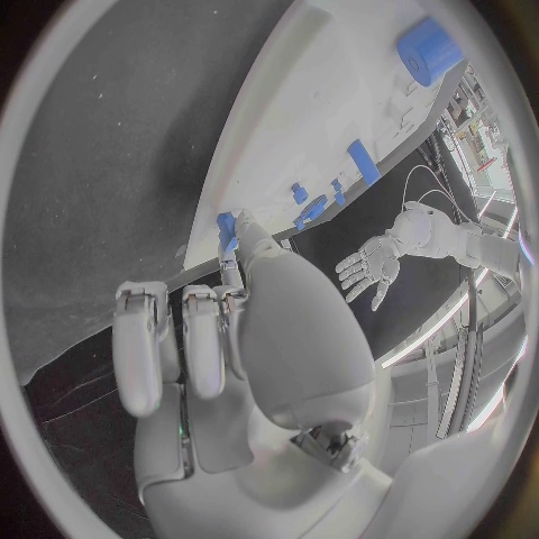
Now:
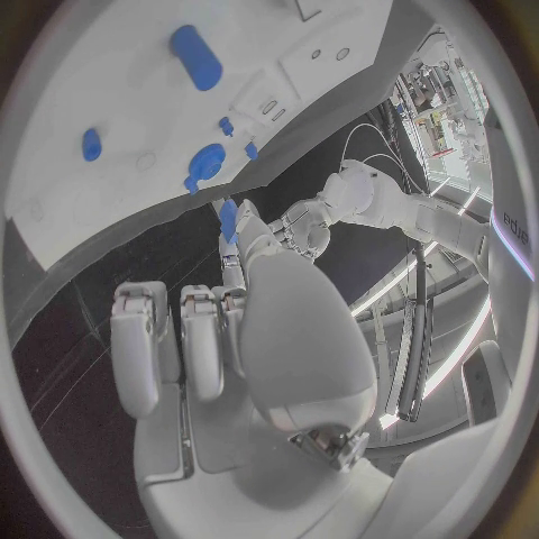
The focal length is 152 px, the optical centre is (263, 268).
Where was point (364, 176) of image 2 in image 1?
[424, 216]
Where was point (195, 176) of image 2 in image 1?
[306, 217]
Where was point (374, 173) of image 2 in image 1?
[431, 211]
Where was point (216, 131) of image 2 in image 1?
[328, 188]
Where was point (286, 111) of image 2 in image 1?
hidden
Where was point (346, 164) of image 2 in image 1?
[408, 206]
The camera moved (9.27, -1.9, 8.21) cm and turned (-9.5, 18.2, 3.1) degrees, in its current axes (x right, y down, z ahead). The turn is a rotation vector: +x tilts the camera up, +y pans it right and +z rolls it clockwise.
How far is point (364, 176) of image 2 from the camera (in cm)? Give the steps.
Same point in image 1: (424, 216)
Lens distortion: too large to triangulate
Estimated depth ≈ 23.5 cm
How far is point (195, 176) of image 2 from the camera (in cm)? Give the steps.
Same point in image 1: (306, 217)
Lens distortion: too large to triangulate
Estimated depth ≈ 20.6 cm
